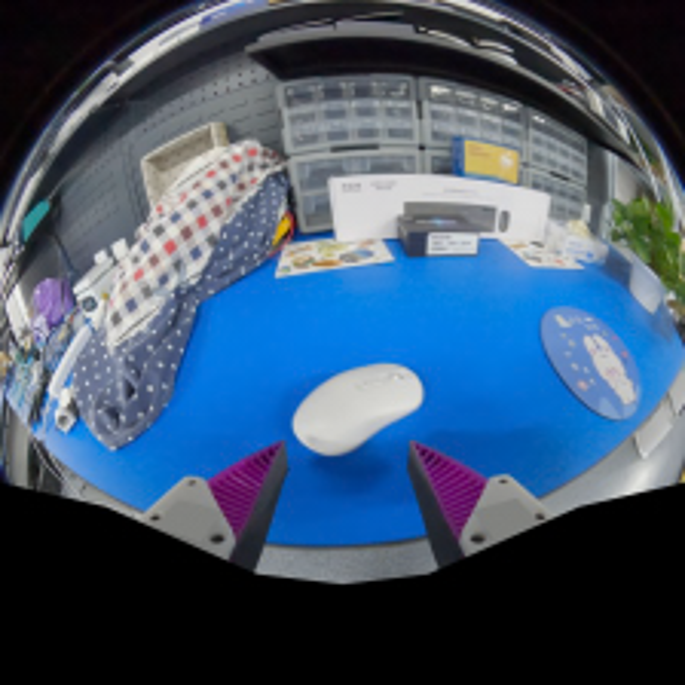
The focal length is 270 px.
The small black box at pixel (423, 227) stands 7.2 cm high.
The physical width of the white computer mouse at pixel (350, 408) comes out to 5.7 cm.
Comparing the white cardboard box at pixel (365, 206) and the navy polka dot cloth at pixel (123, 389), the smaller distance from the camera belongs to the navy polka dot cloth.
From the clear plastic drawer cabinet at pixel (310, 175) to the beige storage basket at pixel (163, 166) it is 48.4 cm.
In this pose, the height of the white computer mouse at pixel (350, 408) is 3.6 cm.
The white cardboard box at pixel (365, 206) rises 13.0 cm from the table.
